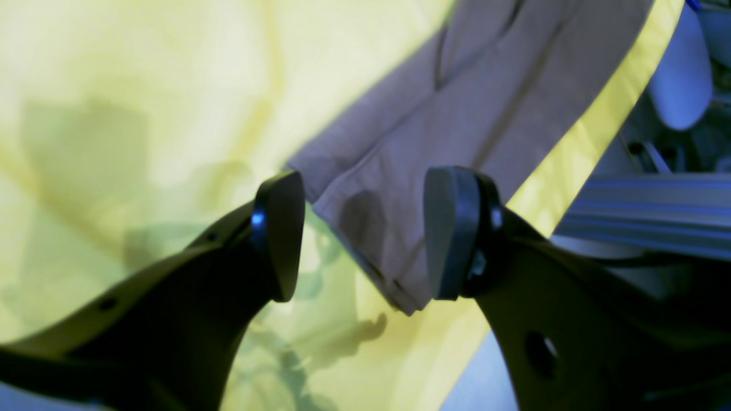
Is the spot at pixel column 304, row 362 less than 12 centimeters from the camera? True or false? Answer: False.
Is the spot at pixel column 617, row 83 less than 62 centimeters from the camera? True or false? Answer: True.
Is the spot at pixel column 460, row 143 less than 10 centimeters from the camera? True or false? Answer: False.
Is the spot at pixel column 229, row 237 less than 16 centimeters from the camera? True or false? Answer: True.
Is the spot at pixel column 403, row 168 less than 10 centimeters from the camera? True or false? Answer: False.
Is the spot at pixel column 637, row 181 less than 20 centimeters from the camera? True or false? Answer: False.
